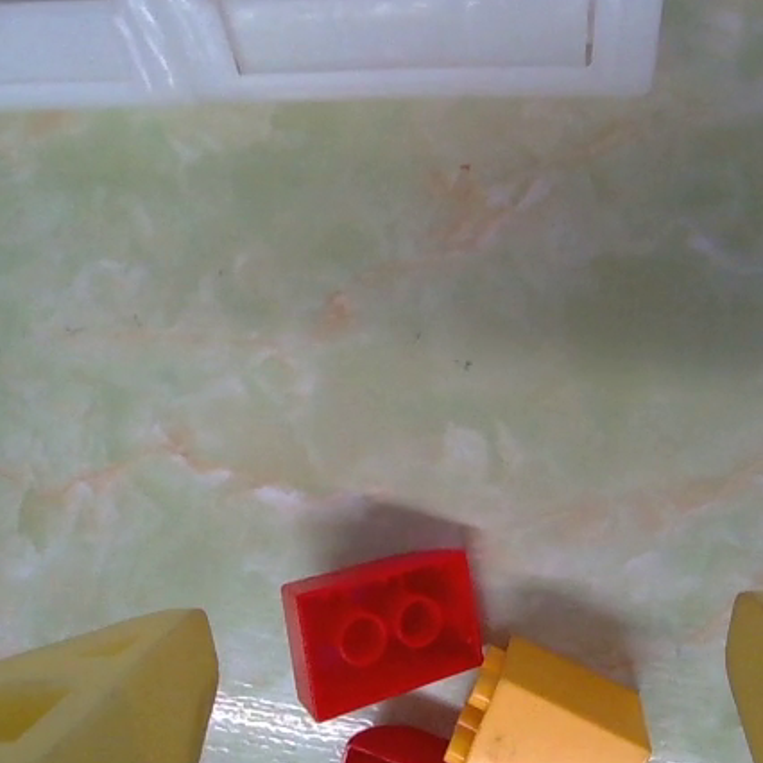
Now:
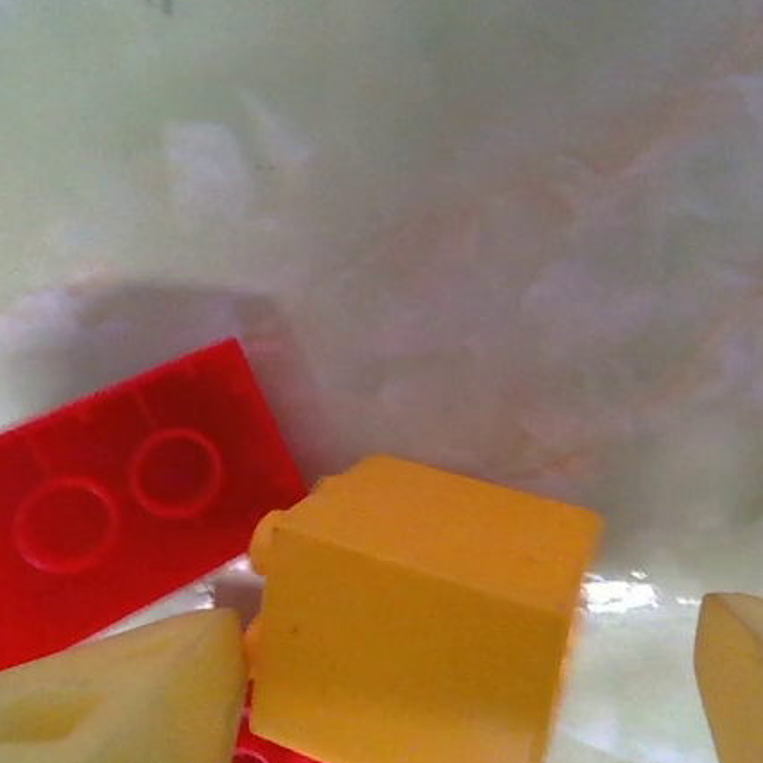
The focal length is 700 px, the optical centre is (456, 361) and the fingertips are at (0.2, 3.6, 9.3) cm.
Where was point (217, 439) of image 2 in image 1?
[441, 606]
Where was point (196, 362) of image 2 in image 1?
[440, 561]
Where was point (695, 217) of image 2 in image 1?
[728, 544]
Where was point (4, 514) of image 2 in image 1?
[334, 627]
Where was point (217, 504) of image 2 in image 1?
[435, 642]
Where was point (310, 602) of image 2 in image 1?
[508, 724]
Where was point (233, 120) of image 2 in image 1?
[487, 431]
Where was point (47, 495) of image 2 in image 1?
[356, 621]
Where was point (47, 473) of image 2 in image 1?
[357, 609]
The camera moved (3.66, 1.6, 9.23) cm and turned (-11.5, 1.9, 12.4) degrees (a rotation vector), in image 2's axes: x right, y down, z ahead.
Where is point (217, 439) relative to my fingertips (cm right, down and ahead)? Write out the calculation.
Match in image 1: (441, 606)
Lens distortion: small
Corrected for the turn = (441, 606) rotated by (11.5, -1.9, -12.4) degrees = (455, 458)
Shift in x = 455 − 217 = 238 px
Pixels from centre = 455 − 456 = -1 px
Depth = (focal length × move right − pixels from centre × move ahead) / shift = (700 × 3.66 − (-1) × 9.23) / 238 = (2562 − (-9.23)) / 238 = 2571.23 / 238 = 10.8 cm
Right of the camera = (x − centre x) × depth / focal length = (217 − 456) × 10.8 / 700 = -3.7 cm
Down from the camera = (y − centre y) × depth / focal length = (439 − 361) × 10.8 / 700 = 1.2 cm
From the fingertips = (right, down, depth) − fingertips = (-3.7, 1.2, 10.8) − (0.2, 3.6, 9.3) = (-3.9, -2.4, 1.5) cm
Between the fingers? no
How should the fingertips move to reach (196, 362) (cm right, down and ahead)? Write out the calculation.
Match in image 1: (440, 561)
Lens distortion: small
Corrected for the turn = (440, 561) rotated by (11.5, -1.9, -12.4) degrees = (445, 418)
Shift in x = 445 − 196 = 249 px
Pixels from centre = 445 − 456 = -11 px
Depth = (focal length × move right − pixels from centre × move ahead) / shift = (700 × 3.66 − (-11) × 9.23) / 249 = (2562 − (-101.53)) / 249 = 2663.53 / 249 = 10.7 cm
Right of the camera = (x − centre x) × depth / focal length = (196 − 456) × 10.7 / 700 = -4.0 cm
Down from the camera = (y − centre y) × depth / focal length = (362 − 361) × 10.7 / 700 = 0.0 cm
From the fingertips = (right, down, depth) − fingertips = (-4.0, 0.0, 10.7) − (0.2, 3.6, 9.3) = (-4.2, -3.6, 1.4) cm
Between the fingers? no
